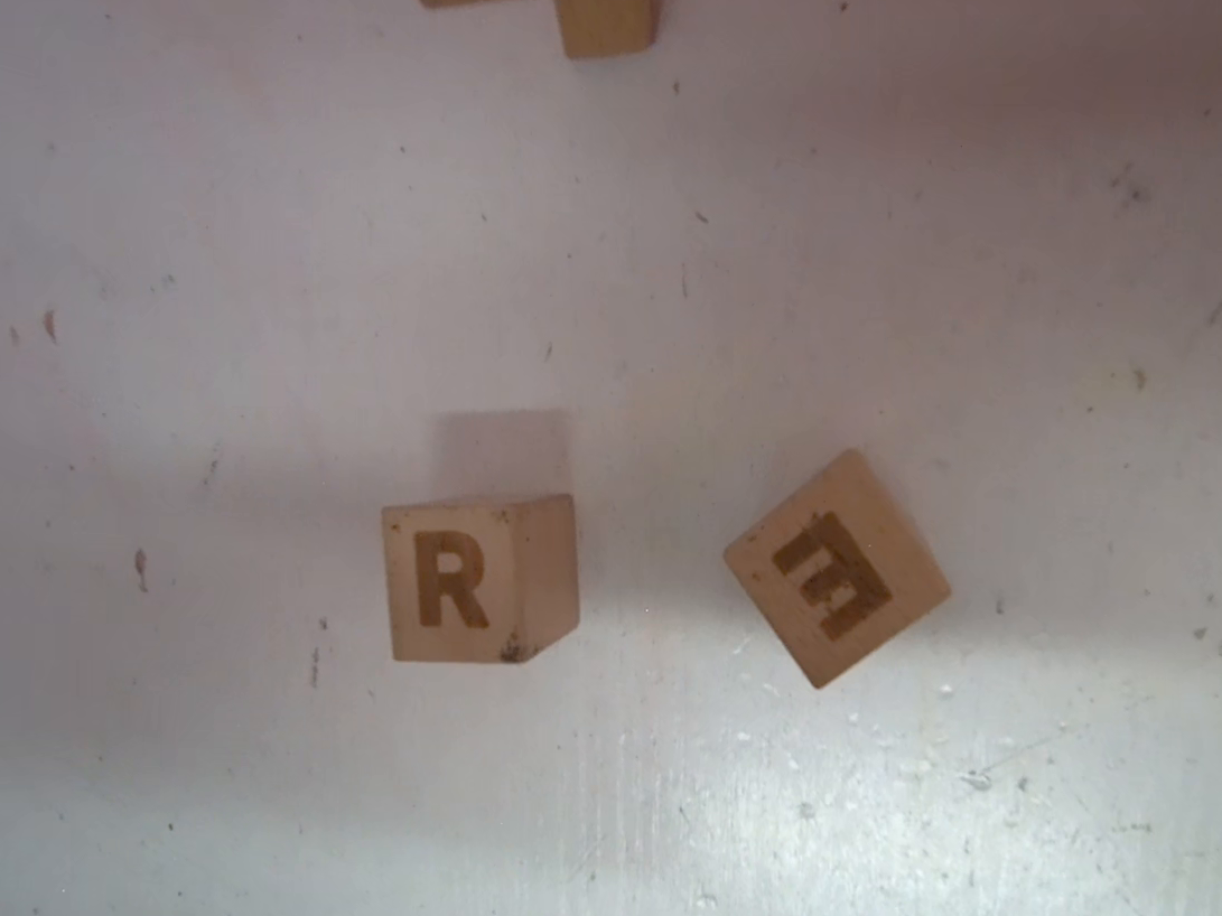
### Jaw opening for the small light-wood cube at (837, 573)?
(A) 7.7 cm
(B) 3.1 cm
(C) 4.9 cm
B

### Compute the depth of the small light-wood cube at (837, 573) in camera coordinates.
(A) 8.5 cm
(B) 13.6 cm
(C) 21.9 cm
B

